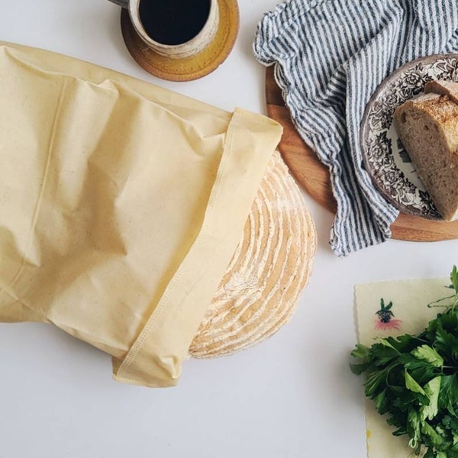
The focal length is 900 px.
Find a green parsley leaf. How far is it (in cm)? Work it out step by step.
Location: (428, 355)
Endpoints: (412, 349), (443, 362)
Span in pixels = √((443 − 412)² + (362 − 349)²) = 34 px
Physical span ≈ 3.8 cm
Depth = focal length × physical span ÷ span in pixels = 900 × 3.8 ÷ 34 = 100.6 cm
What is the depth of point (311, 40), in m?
1.093
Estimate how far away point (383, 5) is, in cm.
108.8
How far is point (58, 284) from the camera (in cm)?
97.2
